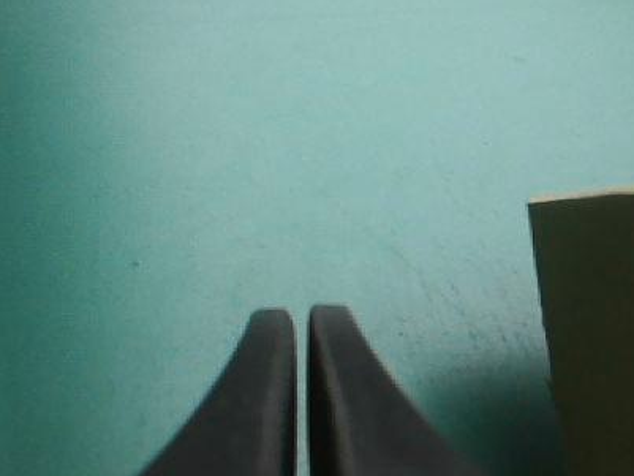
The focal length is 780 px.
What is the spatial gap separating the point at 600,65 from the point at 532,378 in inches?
10.82

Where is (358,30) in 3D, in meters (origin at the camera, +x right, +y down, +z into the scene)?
(0.030, -0.152, 0.564)

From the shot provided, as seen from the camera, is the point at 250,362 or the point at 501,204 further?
the point at 501,204

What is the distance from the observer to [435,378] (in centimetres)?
40.9

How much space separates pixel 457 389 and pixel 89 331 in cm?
18.7

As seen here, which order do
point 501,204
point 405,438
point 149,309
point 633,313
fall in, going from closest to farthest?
point 405,438 < point 633,313 < point 149,309 < point 501,204

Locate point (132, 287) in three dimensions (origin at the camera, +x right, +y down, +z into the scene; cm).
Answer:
(-9.7, 2.6, 41.4)

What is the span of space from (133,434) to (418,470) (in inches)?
12.44

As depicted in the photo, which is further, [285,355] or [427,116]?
[427,116]

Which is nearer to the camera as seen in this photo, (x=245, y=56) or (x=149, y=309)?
(x=149, y=309)

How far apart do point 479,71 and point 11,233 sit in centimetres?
33.3

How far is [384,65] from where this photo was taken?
0.544 meters

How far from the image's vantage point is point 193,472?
7.7 centimetres

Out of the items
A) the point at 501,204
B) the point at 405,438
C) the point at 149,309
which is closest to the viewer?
the point at 405,438

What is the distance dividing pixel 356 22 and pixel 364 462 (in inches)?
20.58

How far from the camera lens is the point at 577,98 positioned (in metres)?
0.553

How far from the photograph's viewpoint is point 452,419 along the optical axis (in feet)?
1.307

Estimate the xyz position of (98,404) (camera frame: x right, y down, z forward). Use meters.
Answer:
(-0.103, 0.077, 0.376)

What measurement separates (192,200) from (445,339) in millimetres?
162

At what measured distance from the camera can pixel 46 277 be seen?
0.410m

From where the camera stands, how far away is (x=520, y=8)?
23.91 inches

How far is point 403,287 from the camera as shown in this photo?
1.439 feet

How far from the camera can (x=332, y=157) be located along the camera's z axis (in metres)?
0.486
